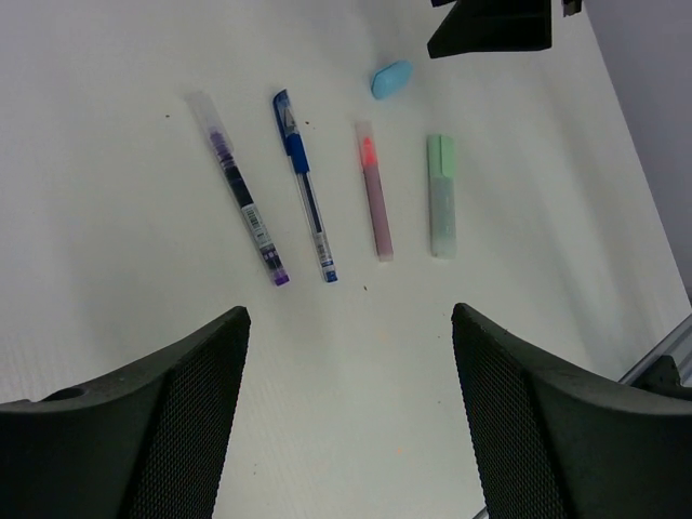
**Question:** Which object, the surface at 398,186 or the surface at 17,385, has more distance to the camera?
**Answer:** surface at 398,186

**Question:** What's the camera depth reading for the surface at 448,470? I need it in millimeters. Leave out the unit.
**Answer:** 339

**Question:** What's the camera depth reading for the surface at 335,466? I need it in millimeters. Leave out the unit.
**Answer:** 289

**Question:** Give me the range from the camera to the surface at 606,158. I need it in millimeters. Leave out the unit.
**Answer:** 584

